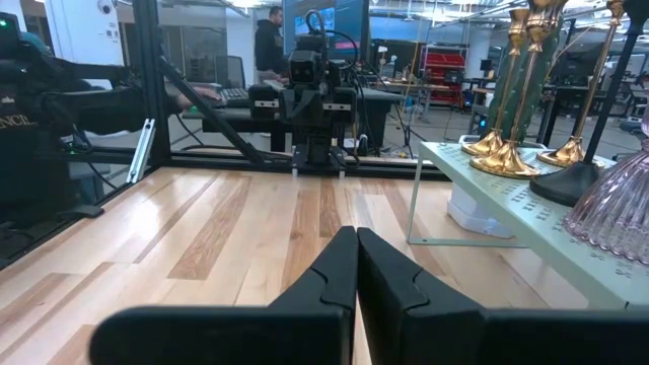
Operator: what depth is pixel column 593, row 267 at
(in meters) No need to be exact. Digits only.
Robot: 0.17
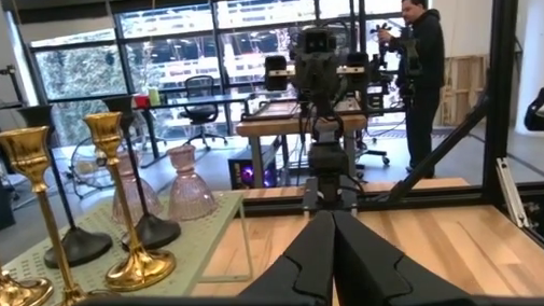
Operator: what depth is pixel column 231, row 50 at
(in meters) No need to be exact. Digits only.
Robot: 4.60
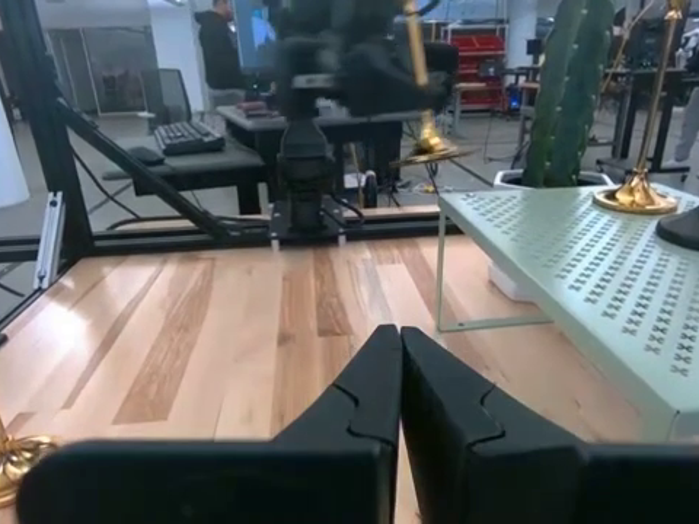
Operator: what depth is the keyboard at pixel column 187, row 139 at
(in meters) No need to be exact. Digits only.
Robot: 1.24
